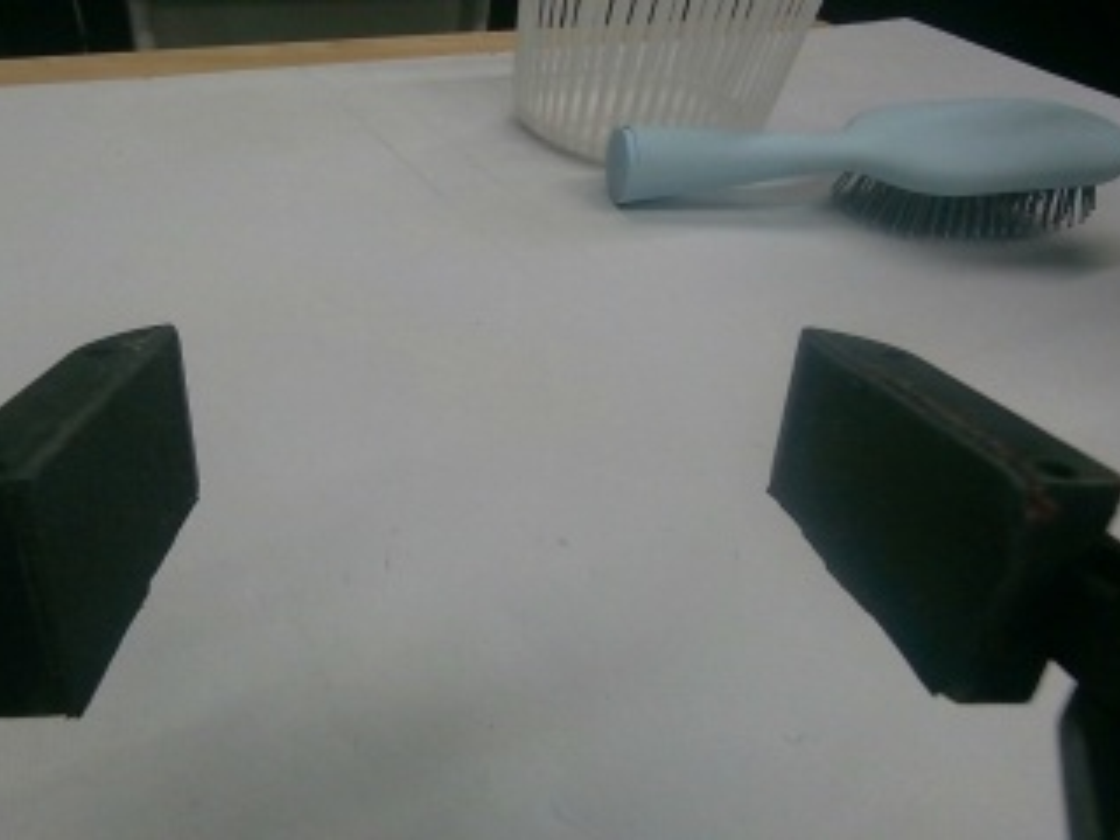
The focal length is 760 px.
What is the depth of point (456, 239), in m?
0.281
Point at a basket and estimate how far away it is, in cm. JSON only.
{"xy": [624, 61], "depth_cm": 31.2}
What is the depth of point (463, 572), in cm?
17.1
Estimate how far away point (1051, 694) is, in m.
0.165
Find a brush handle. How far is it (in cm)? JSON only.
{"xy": [666, 162], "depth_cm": 30.2}
